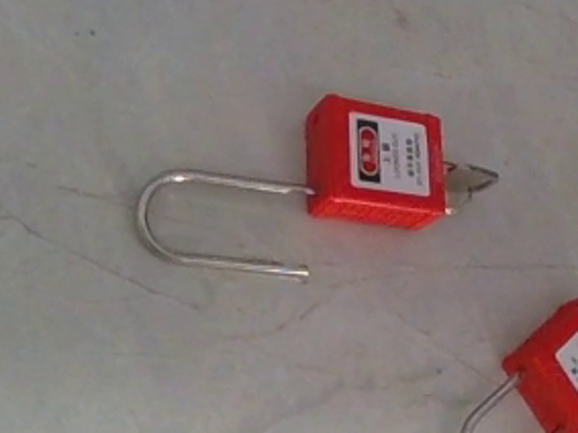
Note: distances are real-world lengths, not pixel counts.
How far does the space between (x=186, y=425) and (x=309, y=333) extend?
2.00 inches

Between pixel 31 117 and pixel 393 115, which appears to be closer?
pixel 31 117

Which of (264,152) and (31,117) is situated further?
(264,152)

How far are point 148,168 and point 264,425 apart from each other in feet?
0.294

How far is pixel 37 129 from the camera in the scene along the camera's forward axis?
258mm

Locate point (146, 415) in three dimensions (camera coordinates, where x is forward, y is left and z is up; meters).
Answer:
(0.241, 0.042, -0.059)

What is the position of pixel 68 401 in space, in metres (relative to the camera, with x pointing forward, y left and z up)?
(0.235, 0.062, -0.053)

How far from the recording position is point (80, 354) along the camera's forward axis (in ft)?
0.788

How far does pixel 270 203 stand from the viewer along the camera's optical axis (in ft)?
0.916

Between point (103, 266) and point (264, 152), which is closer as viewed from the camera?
point (103, 266)

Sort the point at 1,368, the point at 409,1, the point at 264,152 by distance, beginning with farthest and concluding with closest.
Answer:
the point at 409,1 → the point at 264,152 → the point at 1,368

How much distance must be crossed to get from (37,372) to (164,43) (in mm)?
116

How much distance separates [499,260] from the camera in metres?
0.308

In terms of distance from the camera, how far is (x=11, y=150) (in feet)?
0.829

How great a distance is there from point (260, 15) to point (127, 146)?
73 millimetres

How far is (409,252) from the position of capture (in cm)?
29.4

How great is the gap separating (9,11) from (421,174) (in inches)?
5.49

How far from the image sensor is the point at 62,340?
0.787 ft

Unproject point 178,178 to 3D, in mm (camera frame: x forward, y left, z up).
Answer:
(268, 34, 11)

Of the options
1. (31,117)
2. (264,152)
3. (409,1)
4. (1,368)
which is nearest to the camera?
(1,368)

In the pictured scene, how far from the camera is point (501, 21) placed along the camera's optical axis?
0.349 m

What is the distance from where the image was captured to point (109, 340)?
244 millimetres

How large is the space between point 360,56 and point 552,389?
0.475 feet
